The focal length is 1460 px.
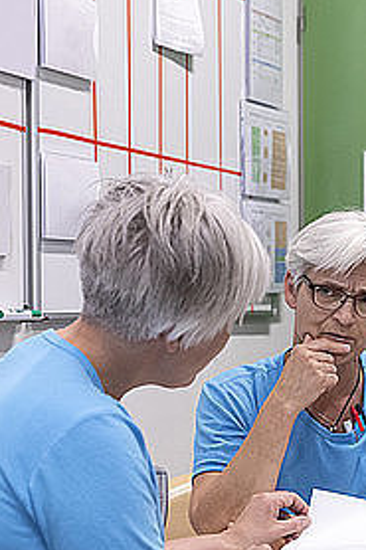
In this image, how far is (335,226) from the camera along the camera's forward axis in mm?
2528

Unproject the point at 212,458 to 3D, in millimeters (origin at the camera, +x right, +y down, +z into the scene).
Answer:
(50, 309, 2451)

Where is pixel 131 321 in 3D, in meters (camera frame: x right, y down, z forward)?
(-0.06, 0.05, 1.58)

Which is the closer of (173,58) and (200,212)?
(200,212)

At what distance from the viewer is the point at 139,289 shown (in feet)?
5.17

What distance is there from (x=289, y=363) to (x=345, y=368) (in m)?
0.14

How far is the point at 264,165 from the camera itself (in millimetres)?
4134

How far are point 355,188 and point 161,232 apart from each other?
283cm

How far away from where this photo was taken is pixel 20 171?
2951mm

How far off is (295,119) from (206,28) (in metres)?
0.69

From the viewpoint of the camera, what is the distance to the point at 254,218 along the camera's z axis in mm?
4034

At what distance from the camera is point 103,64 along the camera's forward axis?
10.8ft

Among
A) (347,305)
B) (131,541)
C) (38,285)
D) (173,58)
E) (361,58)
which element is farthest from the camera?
(361,58)

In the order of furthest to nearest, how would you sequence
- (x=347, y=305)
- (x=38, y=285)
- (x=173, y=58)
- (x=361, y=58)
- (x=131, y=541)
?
(x=361, y=58)
(x=173, y=58)
(x=38, y=285)
(x=347, y=305)
(x=131, y=541)

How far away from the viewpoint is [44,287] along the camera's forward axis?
119 inches

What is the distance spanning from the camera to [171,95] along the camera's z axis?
3621mm

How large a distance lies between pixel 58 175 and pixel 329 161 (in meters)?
1.51

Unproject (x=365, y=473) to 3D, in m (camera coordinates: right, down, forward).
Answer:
(0.31, 0.34, 2.45)

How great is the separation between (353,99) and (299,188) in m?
0.31

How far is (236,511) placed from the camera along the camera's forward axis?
232 cm

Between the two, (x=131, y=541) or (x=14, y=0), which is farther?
(x=14, y=0)

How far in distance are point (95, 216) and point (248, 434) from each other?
0.86m

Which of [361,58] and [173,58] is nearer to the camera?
[173,58]
